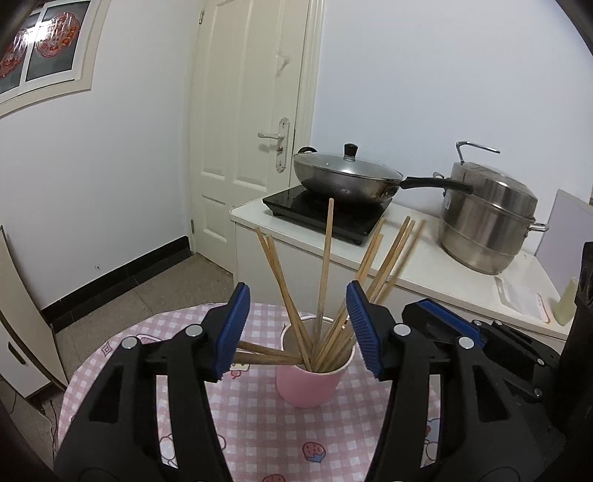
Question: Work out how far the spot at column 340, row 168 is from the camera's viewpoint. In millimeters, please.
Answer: 588 millimeters

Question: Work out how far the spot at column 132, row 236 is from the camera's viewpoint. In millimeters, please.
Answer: 1274 millimeters

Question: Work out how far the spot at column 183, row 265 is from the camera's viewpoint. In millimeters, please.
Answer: 1548 millimeters

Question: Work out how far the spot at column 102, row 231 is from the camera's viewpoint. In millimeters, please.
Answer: 1056 millimeters

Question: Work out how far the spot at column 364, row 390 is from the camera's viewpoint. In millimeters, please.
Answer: 257 millimeters

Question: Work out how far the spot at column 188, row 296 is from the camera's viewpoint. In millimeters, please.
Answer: 1269 millimeters

